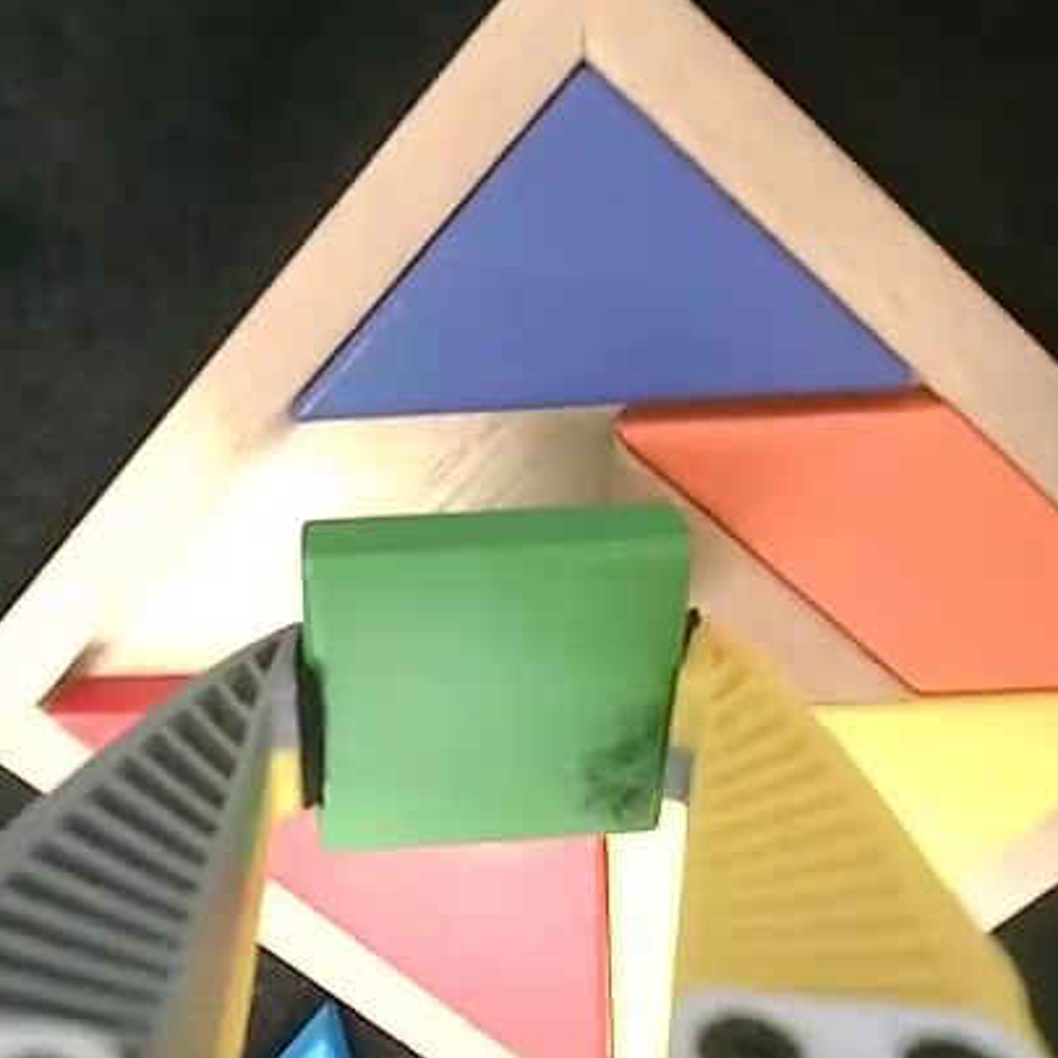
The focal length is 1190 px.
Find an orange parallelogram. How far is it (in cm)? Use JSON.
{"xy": [910, 536], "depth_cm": 13.2}
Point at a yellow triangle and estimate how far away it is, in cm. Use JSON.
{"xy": [988, 756], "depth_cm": 14.3}
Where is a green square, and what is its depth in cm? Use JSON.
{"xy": [495, 756], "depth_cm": 12.1}
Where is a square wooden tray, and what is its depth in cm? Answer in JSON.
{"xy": [356, 262], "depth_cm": 12.4}
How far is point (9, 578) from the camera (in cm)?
14.8
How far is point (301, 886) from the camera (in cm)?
15.7
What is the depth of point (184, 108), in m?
0.123
